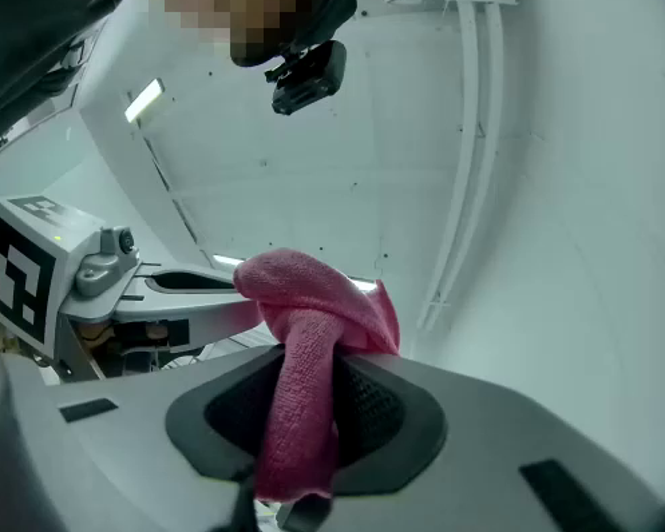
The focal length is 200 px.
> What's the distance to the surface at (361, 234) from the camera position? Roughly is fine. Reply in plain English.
The camera's distance to the surface at (361, 234) comes out to 2.9 m.
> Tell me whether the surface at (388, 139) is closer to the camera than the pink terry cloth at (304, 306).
No
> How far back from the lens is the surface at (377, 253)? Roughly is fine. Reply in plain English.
The scene depth at the surface at (377, 253) is 3.0 m.
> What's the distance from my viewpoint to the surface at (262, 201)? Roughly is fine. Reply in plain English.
The surface at (262, 201) sits 2.9 m from the camera.
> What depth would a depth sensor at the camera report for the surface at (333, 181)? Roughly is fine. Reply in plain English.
The camera is separated from the surface at (333, 181) by 2.4 m.
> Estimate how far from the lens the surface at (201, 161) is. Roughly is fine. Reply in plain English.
Seen from the camera, the surface at (201, 161) lies at a depth of 2.7 m.
